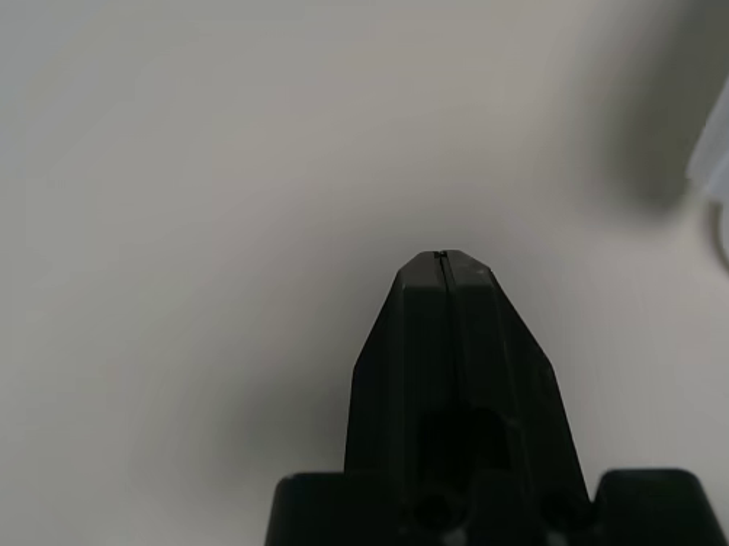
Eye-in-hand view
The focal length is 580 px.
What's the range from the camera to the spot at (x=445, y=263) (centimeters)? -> 10.4 cm
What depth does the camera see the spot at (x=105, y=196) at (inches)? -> 6.9 in
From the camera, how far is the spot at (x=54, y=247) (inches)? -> 6.9 in
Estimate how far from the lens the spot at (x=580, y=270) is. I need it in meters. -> 0.137 m
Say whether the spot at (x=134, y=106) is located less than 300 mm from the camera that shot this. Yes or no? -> Yes
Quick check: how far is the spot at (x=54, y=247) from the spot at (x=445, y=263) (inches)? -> 5.1 in
